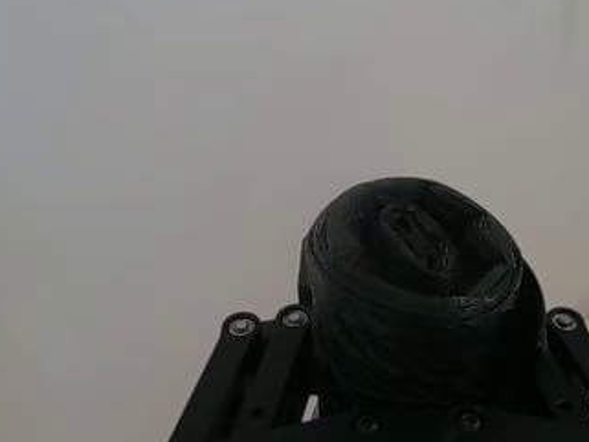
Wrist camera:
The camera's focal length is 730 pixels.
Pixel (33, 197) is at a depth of 35.1 centimetres.
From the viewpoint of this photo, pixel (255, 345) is 14.8 centimetres away.
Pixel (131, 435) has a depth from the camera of 40.1 centimetres.
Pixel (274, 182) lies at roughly 42.2 centimetres from the camera.
